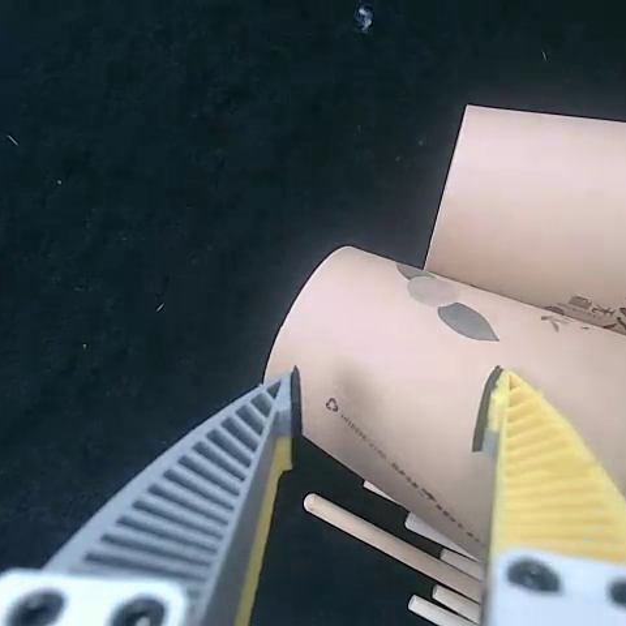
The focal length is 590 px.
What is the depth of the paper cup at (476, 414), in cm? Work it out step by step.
True span ≈ 5.9 cm
Edges: (442, 532), (511, 299)
Span in pixels = √((511 - 442)² + (532 - 299)²) = 243 px
Distance from the camera = focal length · true span / span in pixels = 590 · 5.9 / 243 = 14.3 cm
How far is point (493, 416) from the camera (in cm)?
11.9
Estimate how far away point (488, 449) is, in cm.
11.9
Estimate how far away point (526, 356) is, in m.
0.135
